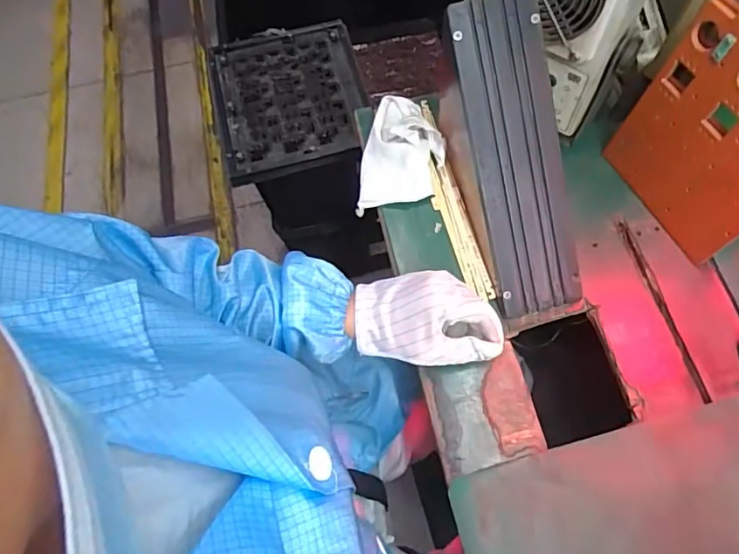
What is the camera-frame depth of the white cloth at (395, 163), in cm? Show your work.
Edge pixels: (384, 96), (362, 217)
True size across the view ≈ 13.1 cm
Size in the image = √((384 - 362)² + (217 - 96)²) = 123 px
Focal length ≈ 510 px
Distance = focal length · true size / size in the image = 510 · 13.1 / 123 = 54.3 cm
